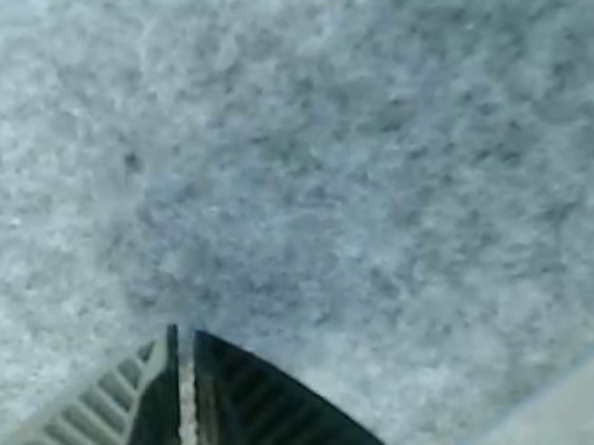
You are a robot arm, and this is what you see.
Out of the surface at (554, 288) and the surface at (247, 156), closest to the camera is the surface at (247, 156).
The depth at the surface at (163, 261) is 0.112 m.
In camera coordinates, the surface at (60, 302) has a depth of 0.113 m.
The surface at (587, 62) appears at a camera distance of 0.103 m.
The depth of the surface at (421, 88) is 0.102 m.
The surface at (14, 370) lies at roughly 0.120 m from the camera.
